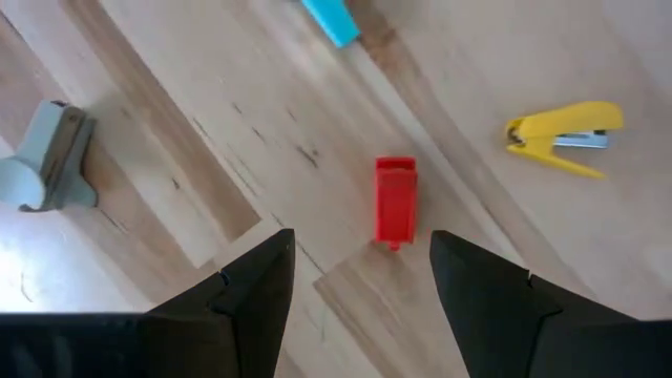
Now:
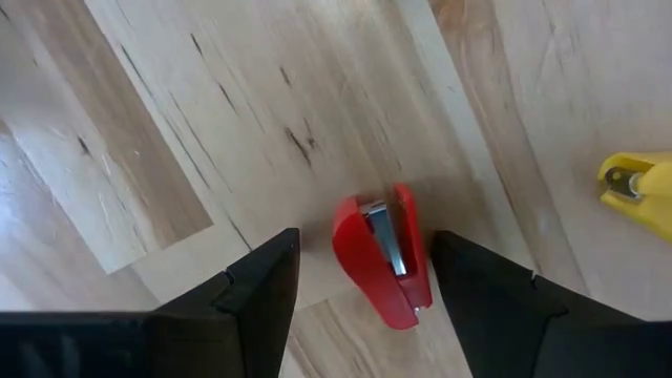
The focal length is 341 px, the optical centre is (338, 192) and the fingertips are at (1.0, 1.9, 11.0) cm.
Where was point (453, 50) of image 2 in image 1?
[390, 79]
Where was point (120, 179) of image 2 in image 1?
[199, 201]
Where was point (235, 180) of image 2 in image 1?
[272, 187]
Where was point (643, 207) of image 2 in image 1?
[527, 146]
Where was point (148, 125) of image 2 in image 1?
[214, 164]
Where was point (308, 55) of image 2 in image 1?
[303, 101]
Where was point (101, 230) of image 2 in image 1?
[191, 238]
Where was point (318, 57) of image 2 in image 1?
[310, 101]
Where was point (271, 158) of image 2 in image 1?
[292, 168]
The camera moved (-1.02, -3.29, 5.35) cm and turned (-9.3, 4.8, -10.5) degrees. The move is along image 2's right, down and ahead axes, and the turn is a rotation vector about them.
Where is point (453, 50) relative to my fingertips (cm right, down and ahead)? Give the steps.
Match in image 1: (390, 79)
Lens distortion: small
Without the rotation = (390, 79) rotated by (9.3, -4.8, 10.5) degrees = (390, 25)
Parallax in x = 390 - 453 = -63 px
Pixels from centre = 390 - 338 = 52 px
Depth = (focal length * move right - pixels from centre * move ahead) / parallax = (341 * (-1.02) - 52 * 5.35) / (-63) = (-347.82 - 278.2) / (-63) = -626.02 / (-63) = 9.9 cm
Right of the camera = (x - centre x) * depth / focal length = (453 - 338) * 9.9 / 341 = 3.3 cm
Down from the camera = (y - centre y) * depth / focal length = (50 - 192) * 9.9 / 341 = -4.1 cm
Offset = (right, down, depth) - fingertips = (3.3, -4.1, 9.9) - (1.0, 1.9, 11.0) = (2.3, -6.0, -1.1) cm
Between the fingers? no
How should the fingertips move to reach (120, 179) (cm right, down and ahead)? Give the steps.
Match in image 1: (199, 201)
Lens distortion: small
Without the rotation = (199, 201) rotated by (9.3, -4.8, 10.5) degrees = (168, 115)
Parallax in y = 115 - 179 = -64 px
Pixels from centre = 115 - 192 = -77 px
Depth = (focal length * move down - pixels from centre * move ahead) / parallax = (341 * (-3.29) - (-77) * 5.35) / (-64) = (-1121.89 - (-411.95)) / (-64) = -709.94 / (-64) = 11.1 cm
Right of the camera = (x - centre x) * depth / focal length = (120 - 338) * 11.1 / 341 = -7.1 cm
Down from the camera = (y - centre y) * depth / focal length = (179 - 192) * 11.1 / 341 = -0.4 cm
Offset = (right, down, depth) - fingertips = (-7.1, -0.4, 11.1) - (1.0, 1.9, 11.0) = (-8.1, -2.3, 0.1) cm
Between the fingers? no
